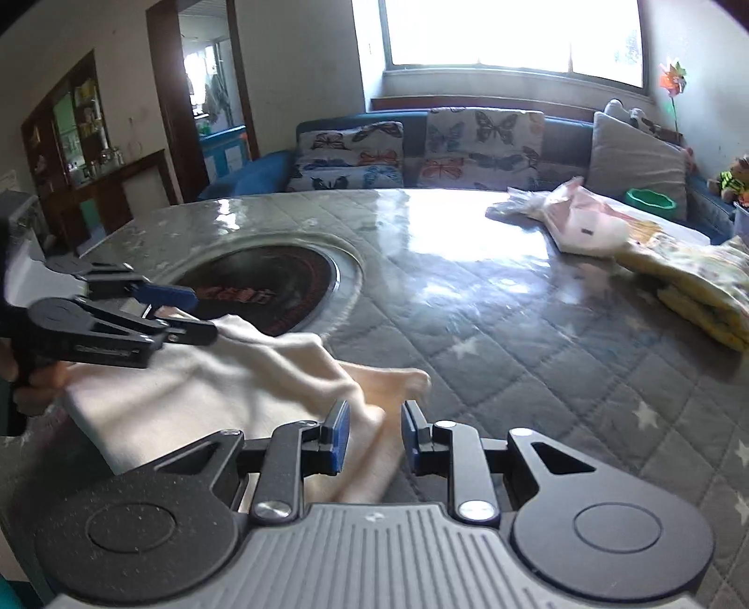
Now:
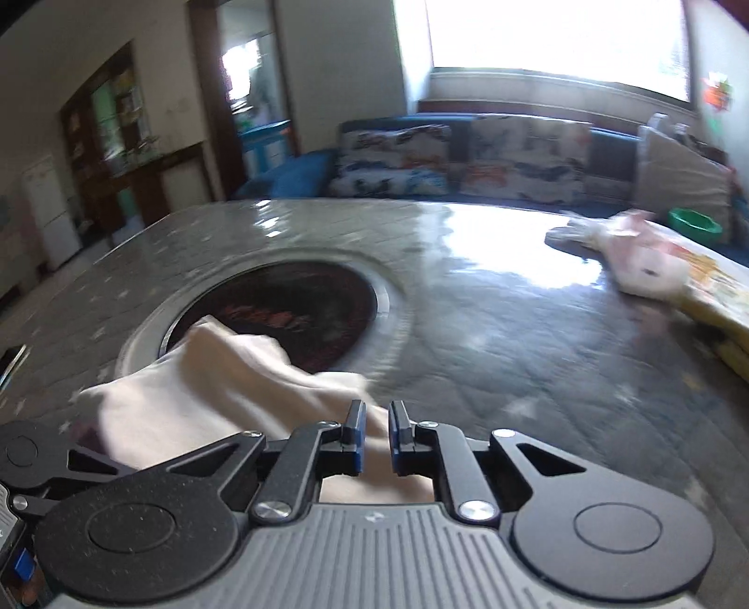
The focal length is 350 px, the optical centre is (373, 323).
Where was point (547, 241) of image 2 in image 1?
[489, 215]
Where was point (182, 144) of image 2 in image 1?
[144, 153]
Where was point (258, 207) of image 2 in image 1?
[222, 204]
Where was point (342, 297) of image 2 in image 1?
[302, 272]
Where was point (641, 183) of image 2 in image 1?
[595, 167]
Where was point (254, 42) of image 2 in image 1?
[211, 49]
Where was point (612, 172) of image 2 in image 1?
[567, 158]
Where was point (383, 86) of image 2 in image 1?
[339, 86]
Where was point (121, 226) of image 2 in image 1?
[84, 238]
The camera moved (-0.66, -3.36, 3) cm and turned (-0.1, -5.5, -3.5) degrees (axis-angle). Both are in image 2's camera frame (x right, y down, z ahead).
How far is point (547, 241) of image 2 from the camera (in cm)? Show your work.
In image 1: (489, 215)
Lens distortion: too large to triangulate
Depth by eye ~ 39.7 cm
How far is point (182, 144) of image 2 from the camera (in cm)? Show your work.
In image 1: (144, 153)
Lens distortion: too large to triangulate
Depth by eye ~ 237.6 cm
